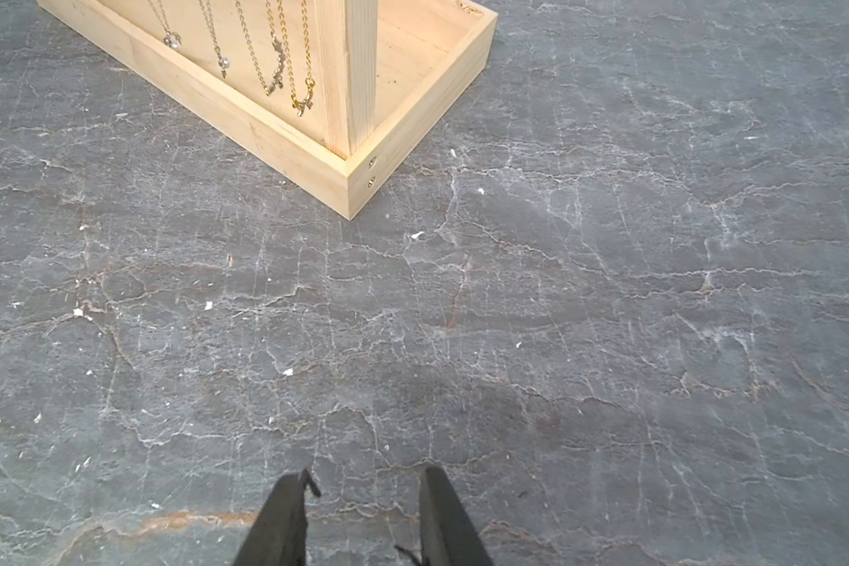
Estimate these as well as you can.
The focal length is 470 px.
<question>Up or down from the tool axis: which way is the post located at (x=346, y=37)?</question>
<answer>Up.</answer>
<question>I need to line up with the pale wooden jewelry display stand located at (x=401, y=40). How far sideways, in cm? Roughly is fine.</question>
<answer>Right 3 centimeters.</answer>
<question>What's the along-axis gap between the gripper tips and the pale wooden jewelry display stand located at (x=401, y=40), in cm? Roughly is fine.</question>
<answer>About 30 centimeters.</answer>
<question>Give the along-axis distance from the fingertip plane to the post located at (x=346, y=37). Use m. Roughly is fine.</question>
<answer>About 0.14 meters.</answer>
